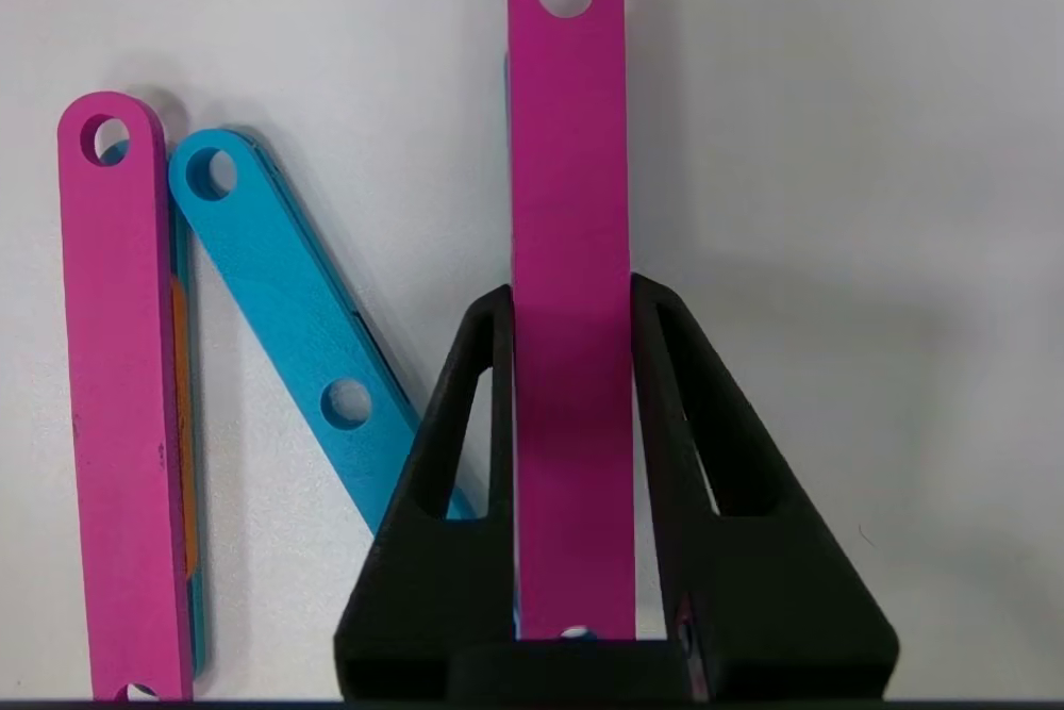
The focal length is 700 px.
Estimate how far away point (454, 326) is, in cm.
13.7
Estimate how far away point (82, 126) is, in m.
0.127
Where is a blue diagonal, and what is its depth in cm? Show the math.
Position in the image: (299, 339)
Endpoints: (263, 346), (350, 294)
Size in the image = √((350 - 263)² + (346 - 294)²) = 101 px
Real size ≈ 1.9 cm
Distance = focal length · real size / size in the image = 700 · 1.9 / 101 = 13.2 cm
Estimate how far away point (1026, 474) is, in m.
0.129
